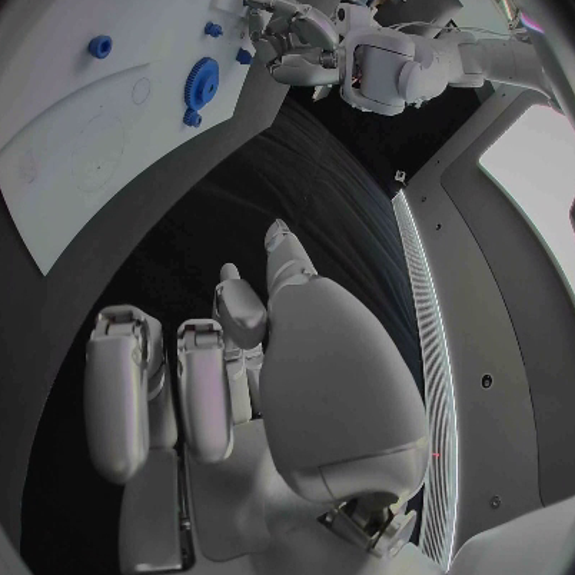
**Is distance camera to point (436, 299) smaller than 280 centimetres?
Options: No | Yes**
Yes

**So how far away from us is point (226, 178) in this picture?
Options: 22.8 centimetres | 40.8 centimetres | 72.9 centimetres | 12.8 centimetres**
72.9 centimetres

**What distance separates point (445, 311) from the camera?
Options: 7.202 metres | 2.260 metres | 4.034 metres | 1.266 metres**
1.266 metres

